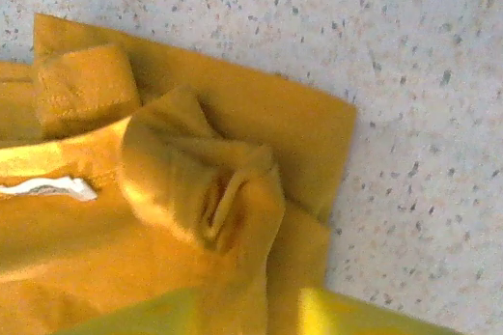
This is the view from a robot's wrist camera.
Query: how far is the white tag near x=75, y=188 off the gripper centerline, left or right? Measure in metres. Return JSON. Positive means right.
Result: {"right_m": -0.067}
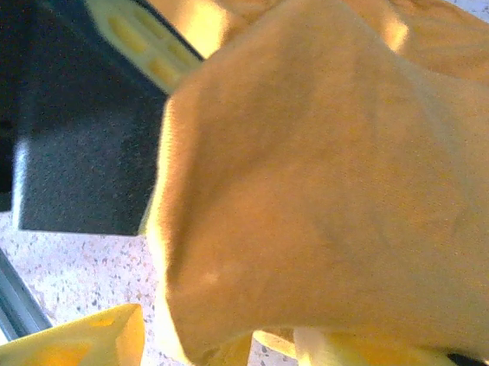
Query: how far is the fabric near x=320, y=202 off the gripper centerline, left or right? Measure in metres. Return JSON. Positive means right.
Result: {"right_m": 0.021}
